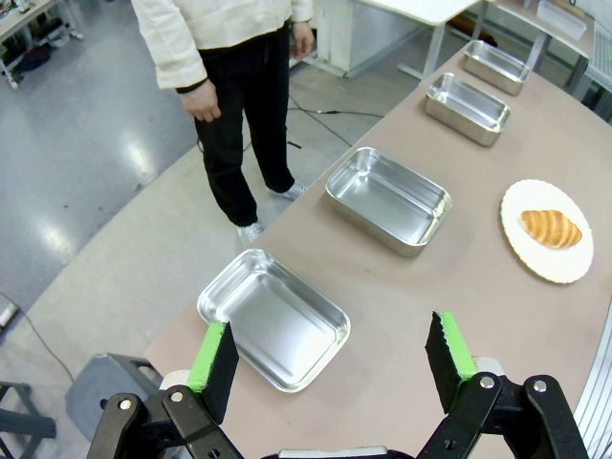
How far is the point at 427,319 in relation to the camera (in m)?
0.481

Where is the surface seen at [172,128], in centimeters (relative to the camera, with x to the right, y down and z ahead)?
(-83.9, -66.7, 200.7)

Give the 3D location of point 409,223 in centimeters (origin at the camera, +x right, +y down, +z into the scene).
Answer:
(17.1, -1.9, 55.5)

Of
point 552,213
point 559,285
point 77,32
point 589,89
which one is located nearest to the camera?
point 559,285

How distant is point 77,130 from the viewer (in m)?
2.072

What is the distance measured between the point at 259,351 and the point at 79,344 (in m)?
1.397

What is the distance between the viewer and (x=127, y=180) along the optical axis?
5.953ft

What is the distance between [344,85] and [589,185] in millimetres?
1806

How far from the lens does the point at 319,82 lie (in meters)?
2.159

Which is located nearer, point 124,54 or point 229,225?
point 229,225

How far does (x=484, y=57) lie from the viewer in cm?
80.2

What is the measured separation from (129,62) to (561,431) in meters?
3.280

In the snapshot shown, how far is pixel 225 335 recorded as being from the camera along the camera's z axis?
127 millimetres

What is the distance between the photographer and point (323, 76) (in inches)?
86.34

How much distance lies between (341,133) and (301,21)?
104.3 centimetres

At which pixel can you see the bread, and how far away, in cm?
(551, 228), 51.5 cm

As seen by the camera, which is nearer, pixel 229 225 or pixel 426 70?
pixel 426 70

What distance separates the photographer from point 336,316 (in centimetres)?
44.7
